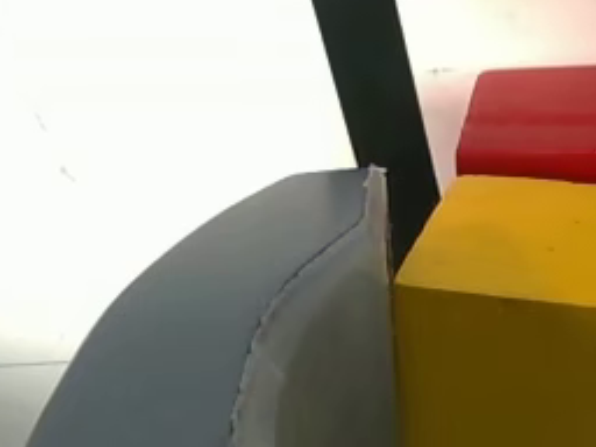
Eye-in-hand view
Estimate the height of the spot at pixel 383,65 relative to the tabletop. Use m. Approx. 0.000 meters
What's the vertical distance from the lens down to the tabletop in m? Approx. 0.187 meters
